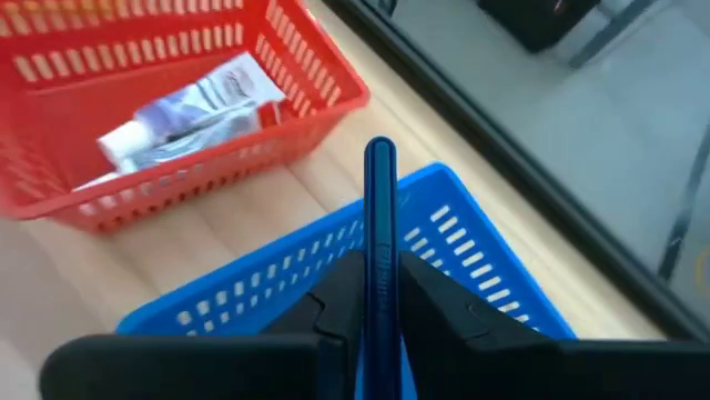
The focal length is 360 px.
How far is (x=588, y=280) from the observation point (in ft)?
0.856

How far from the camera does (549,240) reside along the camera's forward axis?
0.267 meters

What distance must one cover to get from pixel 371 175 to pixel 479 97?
1.845 meters

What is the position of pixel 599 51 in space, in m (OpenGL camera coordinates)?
(1.446, 0.882, -2.082)

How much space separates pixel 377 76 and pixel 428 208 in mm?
140

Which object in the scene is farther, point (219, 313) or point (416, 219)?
point (416, 219)

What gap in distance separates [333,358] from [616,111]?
273.0cm

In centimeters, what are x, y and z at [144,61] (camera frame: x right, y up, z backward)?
(-12.1, 8.2, -20.9)

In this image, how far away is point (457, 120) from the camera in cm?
28.2

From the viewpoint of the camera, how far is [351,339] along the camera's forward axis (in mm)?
65

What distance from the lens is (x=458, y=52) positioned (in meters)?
1.861

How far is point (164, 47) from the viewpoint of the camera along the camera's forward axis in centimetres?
21.0

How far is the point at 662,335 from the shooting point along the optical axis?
0.258m

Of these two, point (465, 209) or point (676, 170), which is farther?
point (676, 170)

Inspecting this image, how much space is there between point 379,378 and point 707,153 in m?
3.243

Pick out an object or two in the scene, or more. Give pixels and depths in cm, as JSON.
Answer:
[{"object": "blue handle", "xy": [379, 268], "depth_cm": 9.3}, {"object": "slim blue-handled toiletry", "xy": [379, 222], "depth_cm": 9.9}, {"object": "red basket", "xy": [165, 67], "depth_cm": 21.7}]

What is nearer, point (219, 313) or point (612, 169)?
point (219, 313)

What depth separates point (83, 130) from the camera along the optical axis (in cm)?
18.5
